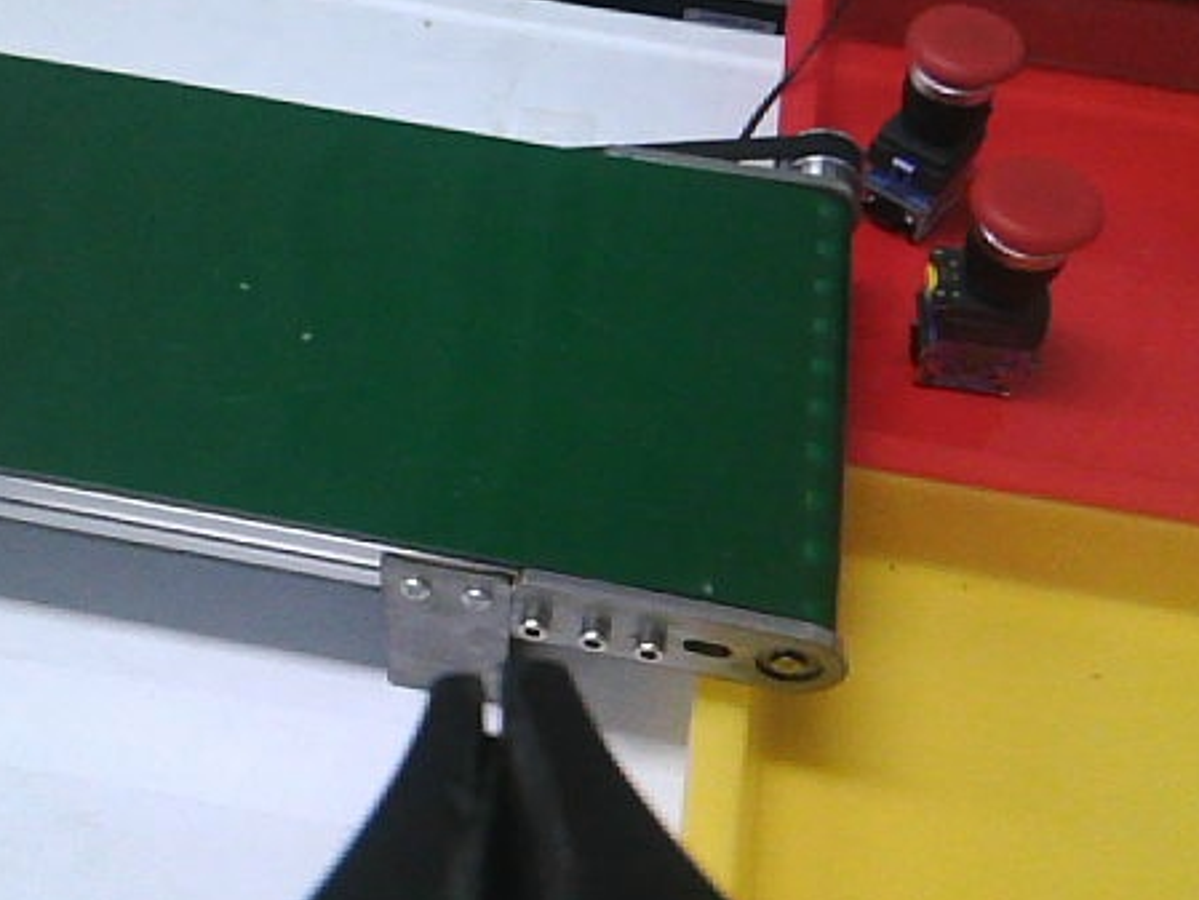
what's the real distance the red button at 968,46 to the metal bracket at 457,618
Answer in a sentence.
The segment joining the red button at 968,46 and the metal bracket at 457,618 has a length of 25.5 centimetres.
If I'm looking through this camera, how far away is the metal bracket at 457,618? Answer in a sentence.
The metal bracket at 457,618 is at a depth of 33.4 centimetres.
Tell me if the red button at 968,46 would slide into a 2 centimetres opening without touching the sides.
No.
